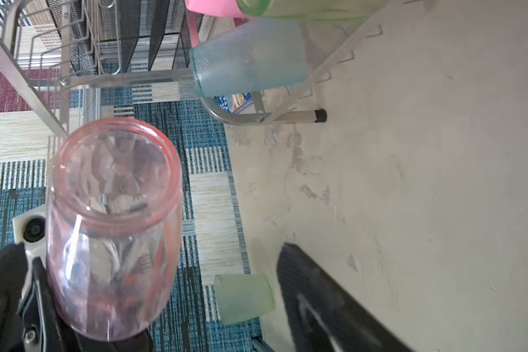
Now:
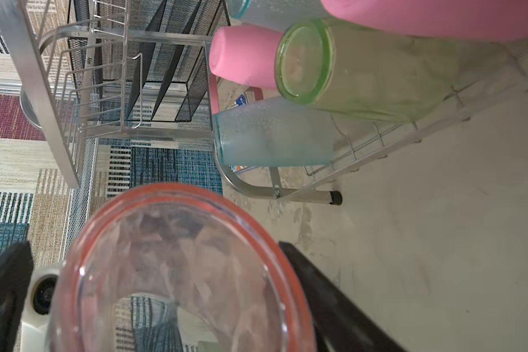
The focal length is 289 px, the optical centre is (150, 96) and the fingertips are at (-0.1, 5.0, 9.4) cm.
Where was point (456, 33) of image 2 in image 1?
out of view
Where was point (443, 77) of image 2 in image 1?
out of view
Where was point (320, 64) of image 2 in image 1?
out of view
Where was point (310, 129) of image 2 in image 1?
[283, 46]
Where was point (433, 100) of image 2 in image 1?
out of view
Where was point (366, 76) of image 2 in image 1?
out of view
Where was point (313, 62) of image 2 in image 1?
out of view
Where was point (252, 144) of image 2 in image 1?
[227, 71]
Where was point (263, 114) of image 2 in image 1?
[236, 40]
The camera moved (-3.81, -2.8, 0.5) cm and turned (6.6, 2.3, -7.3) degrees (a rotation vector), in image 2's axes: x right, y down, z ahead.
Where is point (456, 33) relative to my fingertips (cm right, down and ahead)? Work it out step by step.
Same point in image 1: out of view, so can't triangulate
Estimated depth ≈ 16.1 cm
Right of the camera ≈ 17.1 cm
Down from the camera ≈ -3.3 cm
From the fingertips = (right, down, depth) - fingertips = (17.1, -3.3, 16.1) - (-0.1, 5.0, 9.4) = (17.2, -8.3, 6.7) cm
Would closing now pinch that exact spot? no
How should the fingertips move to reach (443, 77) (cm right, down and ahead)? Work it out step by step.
Same point in image 1: out of view, so can't triangulate
Estimated depth ≈ 19.6 cm
Right of the camera = (x - centre x) · depth / focal length = (443 - 150) · 19.6 / 289 = 19.9 cm
Down from the camera = (y - centre y) · depth / focal length = (77 - 96) · 19.6 / 289 = -1.3 cm
From the fingertips = (right, down, depth) - fingertips = (19.9, -1.3, 19.6) - (-0.1, 5.0, 9.4) = (20.0, -6.3, 10.2) cm
Would closing now pinch that exact spot? no
